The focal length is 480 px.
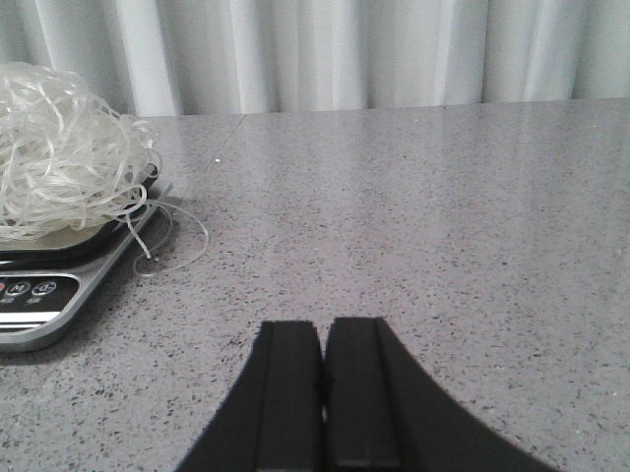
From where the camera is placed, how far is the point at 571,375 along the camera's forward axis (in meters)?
0.22

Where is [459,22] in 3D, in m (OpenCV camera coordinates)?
(0.190, -0.260, 0.628)

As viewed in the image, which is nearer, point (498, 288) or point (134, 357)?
point (134, 357)

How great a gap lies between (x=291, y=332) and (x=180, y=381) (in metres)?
0.15

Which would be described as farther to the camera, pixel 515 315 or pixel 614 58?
pixel 614 58

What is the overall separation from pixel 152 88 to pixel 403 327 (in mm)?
571

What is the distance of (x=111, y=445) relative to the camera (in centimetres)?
19.7

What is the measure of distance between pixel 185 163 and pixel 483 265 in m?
0.32

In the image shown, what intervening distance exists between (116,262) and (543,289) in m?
0.27

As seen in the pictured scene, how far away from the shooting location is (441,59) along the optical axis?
2.139 feet

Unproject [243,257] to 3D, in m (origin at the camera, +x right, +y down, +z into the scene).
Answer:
(-0.046, 0.022, 0.326)

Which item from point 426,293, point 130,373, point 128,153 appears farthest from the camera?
point 128,153

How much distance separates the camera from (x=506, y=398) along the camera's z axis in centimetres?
20.8

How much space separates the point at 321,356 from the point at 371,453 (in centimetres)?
2.6

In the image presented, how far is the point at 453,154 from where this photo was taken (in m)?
0.48

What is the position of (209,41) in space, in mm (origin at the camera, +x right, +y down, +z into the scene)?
(-143, -255, 681)

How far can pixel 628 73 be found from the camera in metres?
0.65

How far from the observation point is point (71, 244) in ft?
0.91

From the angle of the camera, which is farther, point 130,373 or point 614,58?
point 614,58

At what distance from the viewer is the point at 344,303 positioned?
0.27m

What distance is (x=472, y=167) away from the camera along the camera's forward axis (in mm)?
450

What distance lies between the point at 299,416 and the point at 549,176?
1.338 ft

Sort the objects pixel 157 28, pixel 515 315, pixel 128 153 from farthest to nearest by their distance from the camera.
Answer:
1. pixel 157 28
2. pixel 128 153
3. pixel 515 315
